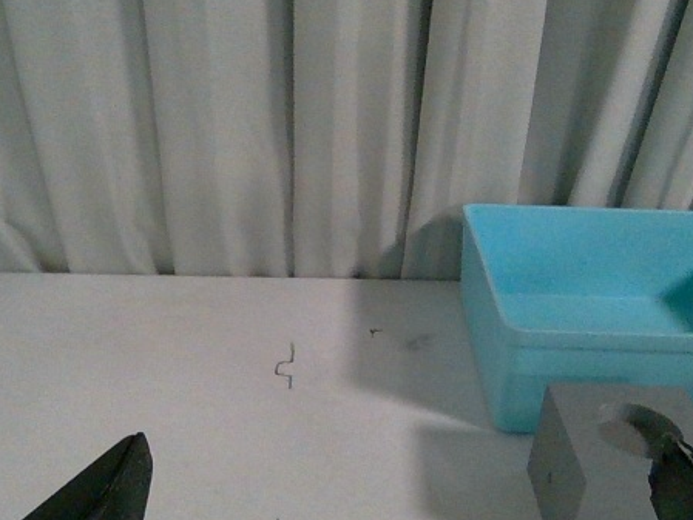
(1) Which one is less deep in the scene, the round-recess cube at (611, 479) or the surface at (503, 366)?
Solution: round-recess cube at (611, 479)
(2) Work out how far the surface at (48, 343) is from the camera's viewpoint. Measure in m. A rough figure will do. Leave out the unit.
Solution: 0.57
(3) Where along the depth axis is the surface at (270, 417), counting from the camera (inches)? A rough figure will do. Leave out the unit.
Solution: 19
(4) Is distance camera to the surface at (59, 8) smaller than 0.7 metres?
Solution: Yes
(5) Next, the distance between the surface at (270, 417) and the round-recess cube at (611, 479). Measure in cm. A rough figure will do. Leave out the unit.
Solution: 26
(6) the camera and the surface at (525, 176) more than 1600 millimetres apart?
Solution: No
